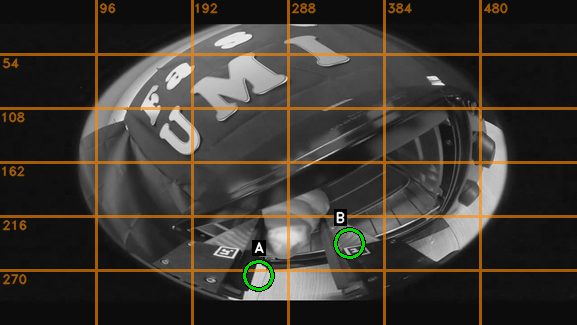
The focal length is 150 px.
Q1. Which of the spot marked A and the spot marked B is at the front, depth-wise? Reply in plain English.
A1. Of the two, the spot marked A and the spot marked B, the one nearest the camera is the spot marked B.

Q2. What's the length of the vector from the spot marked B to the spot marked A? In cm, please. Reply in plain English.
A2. The real-world distance between the spot marked B and the spot marked A is approximately 24.7 centimeters.

